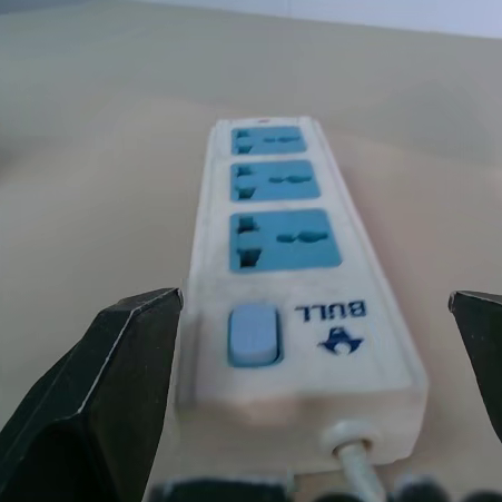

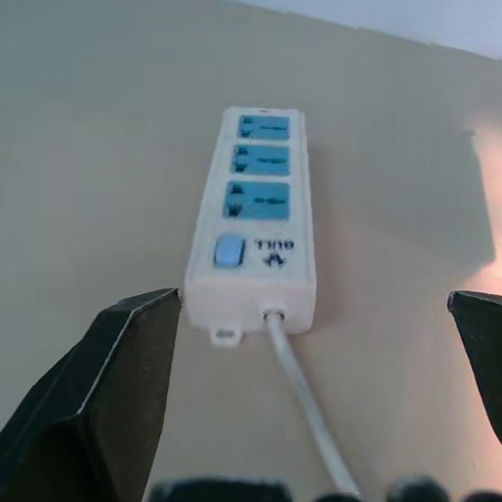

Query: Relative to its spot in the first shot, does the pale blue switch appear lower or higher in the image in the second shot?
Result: higher
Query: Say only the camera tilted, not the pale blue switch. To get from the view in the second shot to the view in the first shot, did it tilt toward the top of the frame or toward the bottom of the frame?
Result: toward the top of the frame
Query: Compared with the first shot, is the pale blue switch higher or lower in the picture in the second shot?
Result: higher
